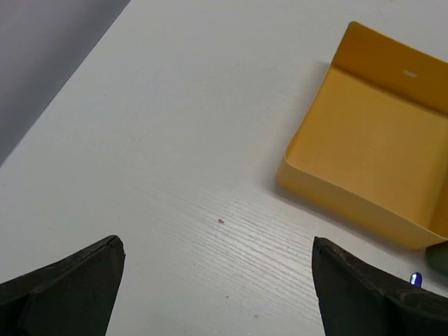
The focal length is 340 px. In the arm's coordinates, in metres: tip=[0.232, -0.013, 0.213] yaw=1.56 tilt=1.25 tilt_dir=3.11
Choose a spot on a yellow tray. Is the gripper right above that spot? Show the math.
Yellow tray: at (383, 150)
Spot straight below the gripper: (206, 295)
Offset right in the picture ≈ 0.205 m
Offset up in the picture ≈ 0.169 m
Picture right, in the arm's axes = (cos(yaw), sin(yaw)) = (cos(1.56), sin(1.56)) = (0.011, 1.000)
Picture up, in the arm's axes = (-sin(yaw), cos(yaw)) = (-1.000, 0.011)
Move = offset right * picture right + offset up * picture up = 0.205 * (0.011, 1.000) + 0.169 * (-1.000, 0.011) = (-0.167, 0.207) m
Goal = tip + move = (0.232, -0.013) + (-0.167, 0.207) = (0.065, 0.194) m
Length of the move = sqrt((-0.167)^2 + 0.207^2) = 0.266 m
Lined up (within 0.02 m)? 0.266 >= 0.02, so no
